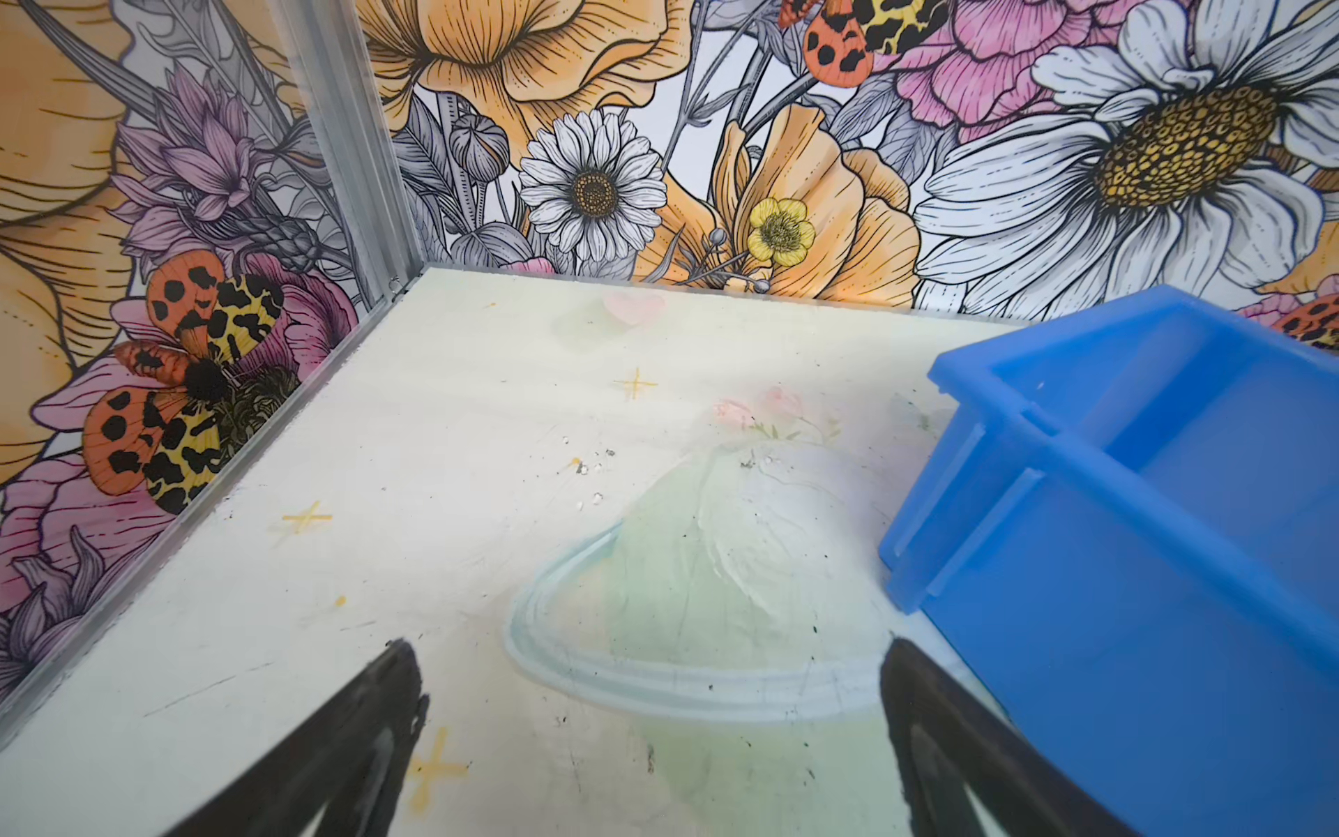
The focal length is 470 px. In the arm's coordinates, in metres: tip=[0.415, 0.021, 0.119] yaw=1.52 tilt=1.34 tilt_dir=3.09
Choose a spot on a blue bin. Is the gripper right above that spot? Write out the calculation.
Blue bin: pixel (1123, 579)
Spot straight below the gripper: (636, 814)
Offset right in the image ≈ 0.138 m
Offset up in the image ≈ 0.034 m
Image right, in the arm's axes = (cos(yaw), sin(yaw)) = (cos(1.52), sin(1.52)) = (0.051, 0.999)
Image up, in the arm's axes = (-sin(yaw), cos(yaw)) = (-0.999, 0.051)
Move = offset right · image right + offset up · image up = 0.138 · (0.051, 0.999) + 0.034 · (-0.999, 0.051) = (-0.027, 0.140) m
New position = tip + move = (0.415, 0.021) + (-0.027, 0.140) = (0.388, 0.161) m
Length of the move = √((-0.027)² + 0.140²) = 0.143 m
Lined up (within 0.02 m)? 0.143 ≥ 0.02, so no
